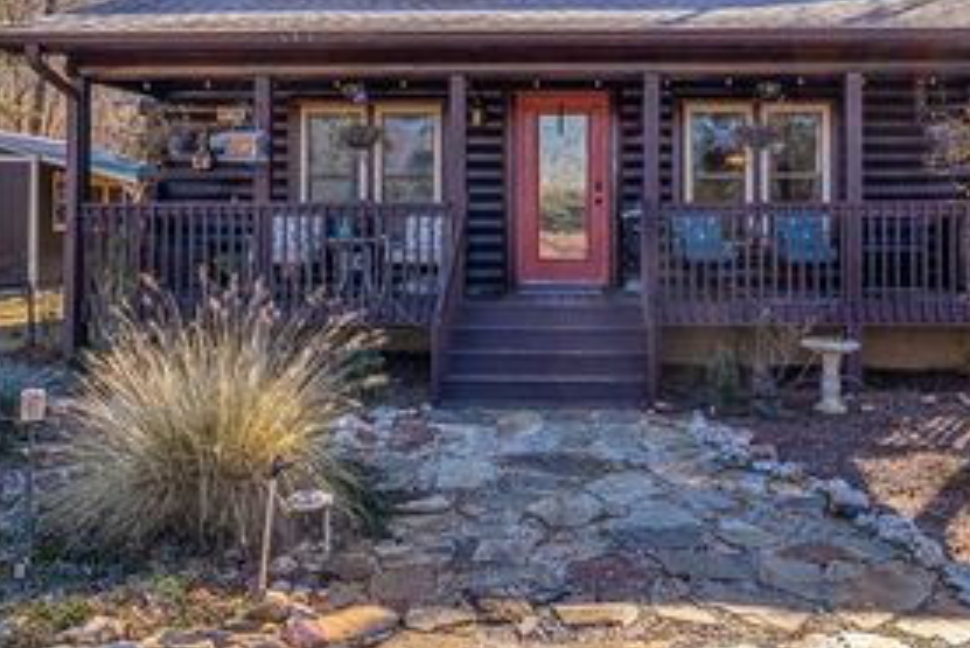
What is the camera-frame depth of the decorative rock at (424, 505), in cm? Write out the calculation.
Opposite edges: (395, 510), (454, 502)
Real span across the view ≈ 31.6 cm
Span in the image = √((454 − 395)² + (510 − 502)²) = 60 px
Focal length ≈ 1010 px
Depth = focal length × real span ÷ span in the image = 1010 × 31.6 ÷ 60 = 531.9 cm
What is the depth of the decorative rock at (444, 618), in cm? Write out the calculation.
Opposite edges: (403, 621), (476, 616)
Real span across the view ≈ 29.0 cm
Span in the image = √((476 − 403)² + (621 − 616)²) = 73 px
Depth = focal length × real span ÷ span in the image = 1010 × 29.0 ÷ 73 = 401.2 cm
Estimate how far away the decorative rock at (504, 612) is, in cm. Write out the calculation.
Opposite edges: (475, 609), (534, 612)
Real span across the view ≈ 23.7 cm
Span in the image = √((534 − 475)² + (612 − 609)²) = 59 px
Depth = focal length × real span ÷ span in the image = 1010 × 23.7 ÷ 59 = 405.7 cm
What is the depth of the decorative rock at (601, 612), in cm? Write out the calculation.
Opposite edges: (553, 613), (639, 613)
Real span across the view ≈ 34.7 cm
Span in the image = 639 − 553 = 86 px
Depth = focal length × real span ÷ span in the image = 1010 × 34.7 ÷ 86 = 407.5 cm
